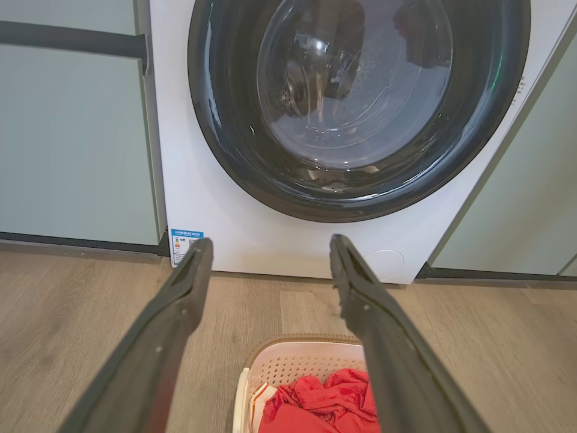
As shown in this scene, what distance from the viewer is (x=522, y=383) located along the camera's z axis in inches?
25.15

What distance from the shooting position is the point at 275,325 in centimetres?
64.4

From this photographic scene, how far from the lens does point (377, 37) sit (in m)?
0.424

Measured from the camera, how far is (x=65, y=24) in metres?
0.376

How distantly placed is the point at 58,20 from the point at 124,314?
531 mm

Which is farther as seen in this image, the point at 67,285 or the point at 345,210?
the point at 67,285

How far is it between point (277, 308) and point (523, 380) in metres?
0.562

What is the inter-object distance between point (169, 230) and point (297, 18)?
46.0 centimetres

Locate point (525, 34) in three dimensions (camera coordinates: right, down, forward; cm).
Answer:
(32.8, -25.2, 39.2)

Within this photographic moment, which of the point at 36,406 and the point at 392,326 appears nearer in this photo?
the point at 392,326

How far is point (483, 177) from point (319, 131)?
1.184 feet

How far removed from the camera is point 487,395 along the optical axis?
604 mm

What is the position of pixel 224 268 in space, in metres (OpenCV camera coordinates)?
(-0.152, 0.123, 0.696)

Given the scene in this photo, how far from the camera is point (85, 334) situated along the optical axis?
0.557m

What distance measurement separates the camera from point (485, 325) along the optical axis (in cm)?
75.6

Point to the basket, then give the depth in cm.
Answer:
(292, 364), 49.3 cm

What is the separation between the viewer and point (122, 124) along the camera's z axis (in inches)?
18.59

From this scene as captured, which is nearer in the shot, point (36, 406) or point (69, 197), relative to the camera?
point (36, 406)
